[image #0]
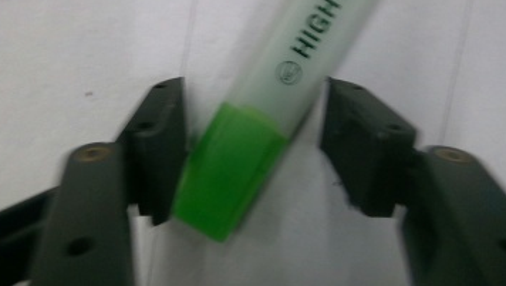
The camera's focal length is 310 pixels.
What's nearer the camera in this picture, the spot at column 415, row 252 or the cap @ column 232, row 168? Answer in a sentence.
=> The spot at column 415, row 252 is closest.
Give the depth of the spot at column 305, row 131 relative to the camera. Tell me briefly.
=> Estimated at 4.2 inches.
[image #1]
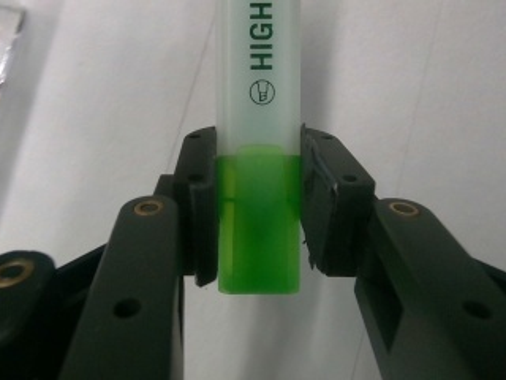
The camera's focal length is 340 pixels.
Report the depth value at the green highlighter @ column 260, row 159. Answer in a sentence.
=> It's about 3.5 inches away.
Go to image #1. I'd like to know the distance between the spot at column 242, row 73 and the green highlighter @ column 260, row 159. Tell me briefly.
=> roughly 0.9 inches
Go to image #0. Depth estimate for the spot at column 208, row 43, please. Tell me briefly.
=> 4.0 inches from the camera.
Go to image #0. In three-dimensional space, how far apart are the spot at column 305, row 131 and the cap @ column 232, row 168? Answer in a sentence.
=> I'd say 1.2 inches.
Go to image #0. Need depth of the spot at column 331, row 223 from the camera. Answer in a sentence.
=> I'd estimate 4.4 inches.
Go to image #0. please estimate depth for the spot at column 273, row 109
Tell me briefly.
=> 3.7 inches or so.
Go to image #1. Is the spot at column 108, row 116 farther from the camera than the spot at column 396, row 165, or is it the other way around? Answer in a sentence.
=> The spot at column 108, row 116 is further away.
